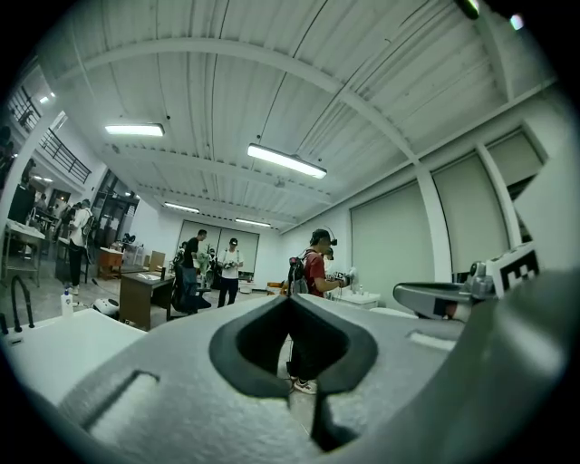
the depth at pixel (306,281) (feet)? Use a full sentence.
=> Looking through the camera, pixel (306,281) is about 3.8 feet away.
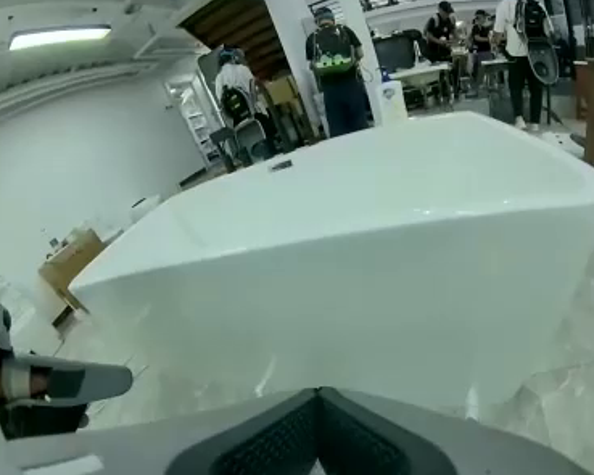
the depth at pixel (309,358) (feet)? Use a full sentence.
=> Looking through the camera, pixel (309,358) is about 1.6 feet away.
